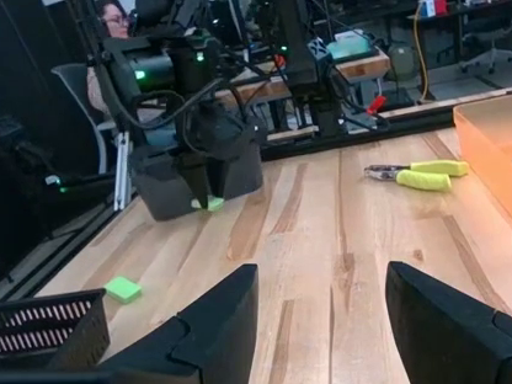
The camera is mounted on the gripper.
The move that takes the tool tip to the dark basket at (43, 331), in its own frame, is 24.1 cm left, 17.0 cm down and 21.2 cm forward.
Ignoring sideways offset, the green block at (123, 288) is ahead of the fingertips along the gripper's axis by 28.3 cm.
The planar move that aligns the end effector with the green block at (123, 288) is 19.4 cm left and 16.5 cm down.
